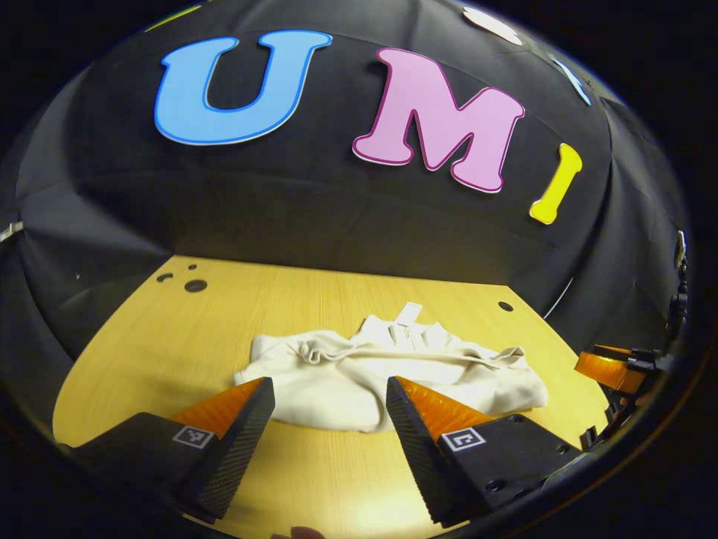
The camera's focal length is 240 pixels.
Depth-wise, of the white tag near (410, 313) and the wooden table near (169, 344), the nearer is the wooden table.
Of the cream garment near (379, 370) and the spot at pixel (324, 399), the camera is farther from the cream garment near (379, 370).
The distance from the cream garment near (379, 370) to the spot at pixel (422, 411) is 26.5 centimeters.
In this image, the depth of the spot at pixel (360, 405) is roughly 27.8 centimeters.
The spot at pixel (503, 213) has a depth from the camera of 46.9 centimeters.
The spot at pixel (391, 346) appears at a camera distance of 40.4 centimeters.
The distance between the lens and the spot at pixel (216, 378) is 27.0 centimeters.
